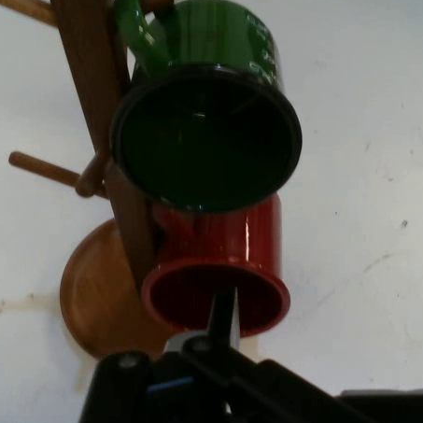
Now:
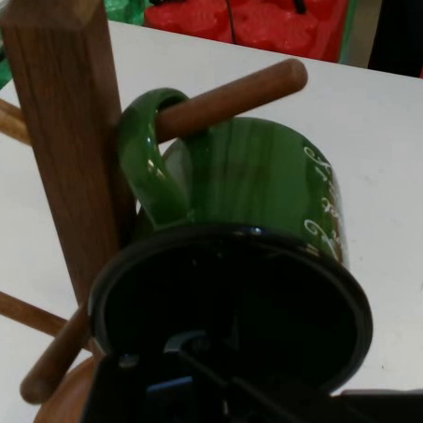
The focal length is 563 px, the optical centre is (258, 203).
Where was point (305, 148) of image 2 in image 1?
[248, 16]
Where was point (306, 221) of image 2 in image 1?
[250, 63]
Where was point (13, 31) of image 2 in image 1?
out of view
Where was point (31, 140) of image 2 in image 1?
[56, 22]
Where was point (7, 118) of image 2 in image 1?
[36, 8]
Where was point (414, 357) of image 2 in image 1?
[360, 202]
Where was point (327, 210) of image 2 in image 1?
[266, 58]
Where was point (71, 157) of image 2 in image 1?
[84, 31]
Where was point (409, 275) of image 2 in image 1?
[355, 141]
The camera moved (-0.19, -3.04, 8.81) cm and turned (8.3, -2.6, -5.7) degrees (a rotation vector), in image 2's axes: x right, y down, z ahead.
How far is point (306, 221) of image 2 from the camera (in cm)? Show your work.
Match in image 1: (250, 63)
Lens distortion: small
Corrected for the turn = (250, 63) rotated by (-8.3, 2.6, 5.7) degrees = (285, 148)
Shift in y = 148 - 221 = -73 px
Pixels from centre = 148 - 203 = -55 px
Depth = (focal length * move down - pixels from centre * move ahead) / shift = (563 * (-3.04) - (-55) * 8.81) / (-73) = (-1711.52 - (-484.55)) / (-73) = -1226.97 / (-73) = 16.8 cm
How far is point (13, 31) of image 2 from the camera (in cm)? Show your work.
Match in image 1: out of view, so can't triangulate
Depth ~ 13.7 cm
